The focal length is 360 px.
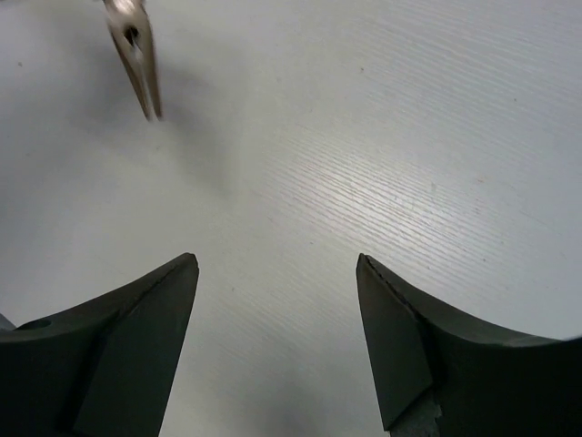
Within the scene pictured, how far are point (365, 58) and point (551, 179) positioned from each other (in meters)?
0.17

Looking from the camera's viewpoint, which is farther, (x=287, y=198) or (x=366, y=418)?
(x=287, y=198)

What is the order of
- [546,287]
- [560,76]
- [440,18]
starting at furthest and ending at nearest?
[440,18], [560,76], [546,287]

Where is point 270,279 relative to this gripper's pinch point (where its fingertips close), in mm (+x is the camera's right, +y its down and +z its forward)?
(-10, 27, 126)

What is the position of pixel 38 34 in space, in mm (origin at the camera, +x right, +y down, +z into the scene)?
(-265, -199, 370)

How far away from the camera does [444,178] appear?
0.861 ft

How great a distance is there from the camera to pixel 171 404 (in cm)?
27.5

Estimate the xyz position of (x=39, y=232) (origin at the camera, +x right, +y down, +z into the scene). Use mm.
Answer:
(-234, 8, 327)

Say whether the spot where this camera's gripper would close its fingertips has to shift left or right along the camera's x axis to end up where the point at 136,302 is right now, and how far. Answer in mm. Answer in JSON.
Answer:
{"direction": "left", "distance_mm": 34}

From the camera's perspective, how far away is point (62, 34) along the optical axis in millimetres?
364

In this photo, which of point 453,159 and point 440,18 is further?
point 440,18

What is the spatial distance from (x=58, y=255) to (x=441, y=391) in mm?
346

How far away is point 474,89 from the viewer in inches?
10.61

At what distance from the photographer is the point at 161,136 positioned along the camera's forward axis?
0.32 m

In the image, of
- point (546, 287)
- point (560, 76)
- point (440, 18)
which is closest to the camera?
point (546, 287)

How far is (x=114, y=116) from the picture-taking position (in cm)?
33.3

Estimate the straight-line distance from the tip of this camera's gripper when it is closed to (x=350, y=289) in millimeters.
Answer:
127

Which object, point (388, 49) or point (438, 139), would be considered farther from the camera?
point (388, 49)

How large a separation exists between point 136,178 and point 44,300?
13.7 cm

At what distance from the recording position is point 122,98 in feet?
1.10

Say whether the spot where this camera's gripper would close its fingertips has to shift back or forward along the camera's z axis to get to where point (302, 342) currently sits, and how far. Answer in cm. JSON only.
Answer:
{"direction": "forward", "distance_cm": 11.3}

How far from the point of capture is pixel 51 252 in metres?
0.32

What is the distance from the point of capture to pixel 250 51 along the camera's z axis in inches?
12.39

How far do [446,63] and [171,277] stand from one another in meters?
0.27

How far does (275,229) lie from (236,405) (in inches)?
5.32

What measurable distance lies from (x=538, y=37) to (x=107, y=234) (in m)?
0.38

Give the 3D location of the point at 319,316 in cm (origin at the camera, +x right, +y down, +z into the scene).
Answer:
(2.1, 6.8, 26.4)
